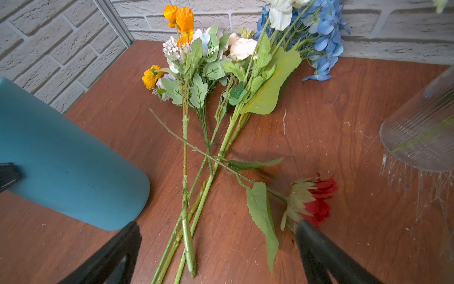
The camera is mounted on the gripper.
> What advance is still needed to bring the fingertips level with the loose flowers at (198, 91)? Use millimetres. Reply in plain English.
The remaining forward travel before the fingers are even with the loose flowers at (198, 91) is 250 mm.
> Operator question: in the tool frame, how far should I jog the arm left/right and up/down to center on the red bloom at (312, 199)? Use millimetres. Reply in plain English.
The in-plane displacement from the gripper axis to the red bloom at (312, 199) amounts to 96 mm to the right and 37 mm down.
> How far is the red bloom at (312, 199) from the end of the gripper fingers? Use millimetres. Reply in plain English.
Distance from the claw tips to the red bloom at (312, 199) is estimated at 119 mm.
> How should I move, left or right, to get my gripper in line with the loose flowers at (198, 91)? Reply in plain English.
Horizontally, the loose flowers at (198, 91) is offset from the gripper to the left.
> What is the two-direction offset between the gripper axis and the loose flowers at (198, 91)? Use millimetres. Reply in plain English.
Aligning the claw with the loose flowers at (198, 91) in the gripper's own frame takes 42 mm to the left and 28 mm up.
